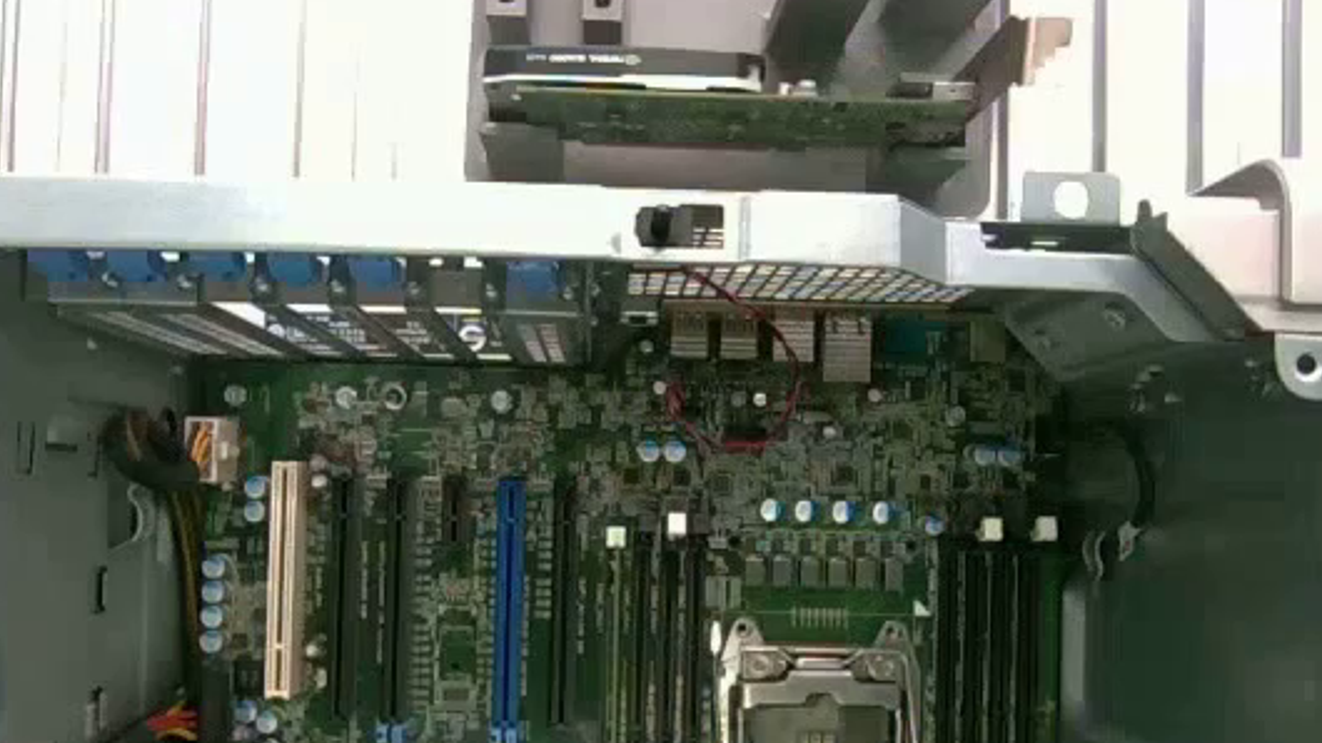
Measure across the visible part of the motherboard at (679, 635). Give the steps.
True span: about 31.8 cm
Edges: (206, 658), (1053, 617)
Span in the image = sqrt((1053 - 206)^2 + (658 - 617)^2) = 848 px
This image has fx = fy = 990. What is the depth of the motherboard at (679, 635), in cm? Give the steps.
Distance = focal length * true span / span in the image = 990 * 31.8 / 848 = 37.1 cm
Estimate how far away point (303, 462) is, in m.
0.361
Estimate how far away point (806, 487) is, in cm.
37.0
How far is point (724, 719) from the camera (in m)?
0.365
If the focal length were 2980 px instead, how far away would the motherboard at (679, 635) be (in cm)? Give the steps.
Distance = focal length * true span / span in the image = 2980 * 31.8 / 848 = 111.8 cm
